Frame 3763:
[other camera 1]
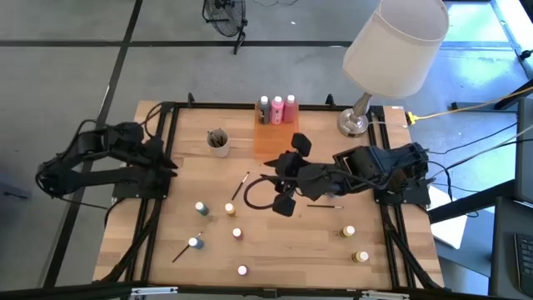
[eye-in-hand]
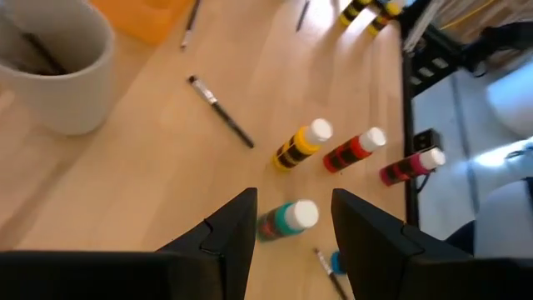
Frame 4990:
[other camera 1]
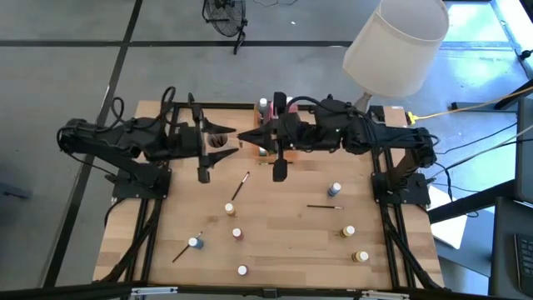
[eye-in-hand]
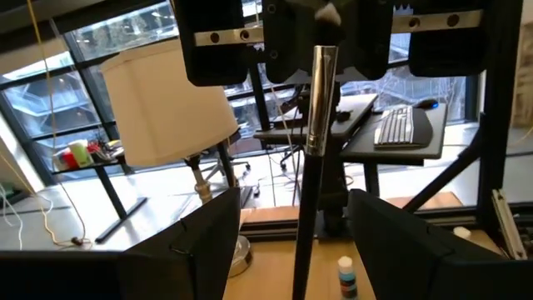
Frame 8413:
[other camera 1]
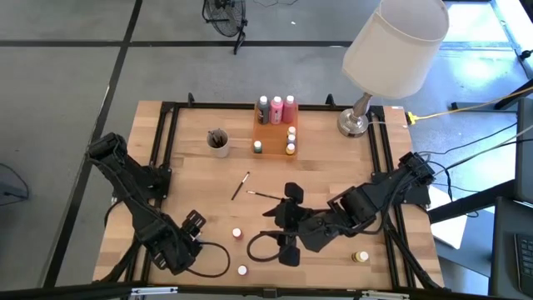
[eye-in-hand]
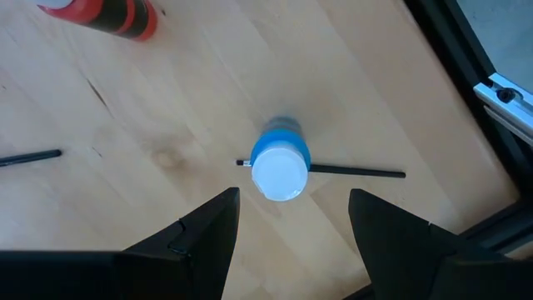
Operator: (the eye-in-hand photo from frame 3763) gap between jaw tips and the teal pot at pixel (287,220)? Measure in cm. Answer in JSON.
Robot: {"result_cm": 16.0}
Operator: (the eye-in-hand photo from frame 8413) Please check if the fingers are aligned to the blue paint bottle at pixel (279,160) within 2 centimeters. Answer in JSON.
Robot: {"result": true}
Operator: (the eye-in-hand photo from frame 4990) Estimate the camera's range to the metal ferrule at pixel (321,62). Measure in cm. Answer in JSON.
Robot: {"result_cm": 9.7}
